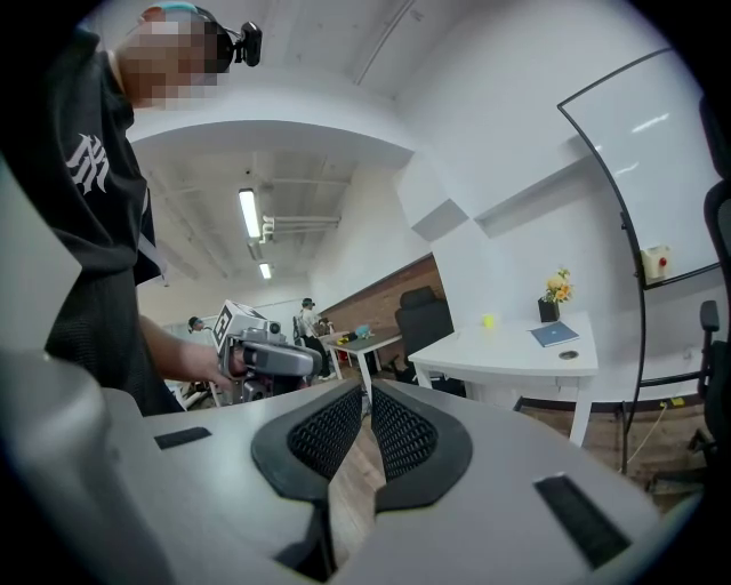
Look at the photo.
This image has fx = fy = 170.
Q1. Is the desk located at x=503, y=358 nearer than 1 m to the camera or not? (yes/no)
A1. yes

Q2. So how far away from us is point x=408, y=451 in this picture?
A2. about 0.07 m

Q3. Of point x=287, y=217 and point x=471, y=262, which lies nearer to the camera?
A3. point x=471, y=262

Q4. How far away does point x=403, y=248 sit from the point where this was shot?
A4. about 1.71 m

